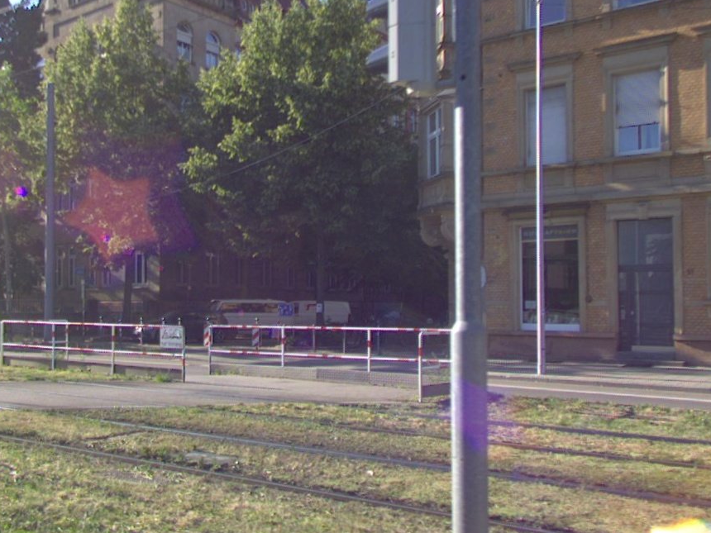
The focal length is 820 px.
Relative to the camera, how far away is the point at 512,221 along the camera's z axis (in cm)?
2418

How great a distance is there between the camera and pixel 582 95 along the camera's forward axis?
23.3m

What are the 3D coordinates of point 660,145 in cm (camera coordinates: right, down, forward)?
(735, -292, 2251)

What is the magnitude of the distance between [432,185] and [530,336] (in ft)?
17.2

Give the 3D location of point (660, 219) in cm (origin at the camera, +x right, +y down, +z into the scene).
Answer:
(735, -113, 2244)

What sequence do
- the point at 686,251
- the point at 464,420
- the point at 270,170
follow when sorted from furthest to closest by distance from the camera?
the point at 270,170 > the point at 686,251 > the point at 464,420

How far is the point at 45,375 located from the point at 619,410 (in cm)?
1013

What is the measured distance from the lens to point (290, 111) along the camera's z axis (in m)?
25.7

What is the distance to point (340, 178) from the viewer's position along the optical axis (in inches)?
1063

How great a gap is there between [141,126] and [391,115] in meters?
9.10

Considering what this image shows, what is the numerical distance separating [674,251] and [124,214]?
21.8 m

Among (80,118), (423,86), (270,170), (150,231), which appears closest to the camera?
(423,86)

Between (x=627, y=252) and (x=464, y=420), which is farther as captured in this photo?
(x=627, y=252)

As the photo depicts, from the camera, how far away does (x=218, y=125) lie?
29.7 meters

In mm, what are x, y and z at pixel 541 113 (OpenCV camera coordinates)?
(4902, -4052, 24028)

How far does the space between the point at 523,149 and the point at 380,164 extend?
456cm

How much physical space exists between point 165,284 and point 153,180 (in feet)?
45.3

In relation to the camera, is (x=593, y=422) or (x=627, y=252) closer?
(x=593, y=422)

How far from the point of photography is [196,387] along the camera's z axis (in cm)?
1330

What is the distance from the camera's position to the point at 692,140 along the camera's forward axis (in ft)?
72.0

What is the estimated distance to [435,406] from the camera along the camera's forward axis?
11.7m

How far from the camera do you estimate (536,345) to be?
23.7 meters

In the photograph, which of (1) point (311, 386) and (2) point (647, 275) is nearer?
(1) point (311, 386)
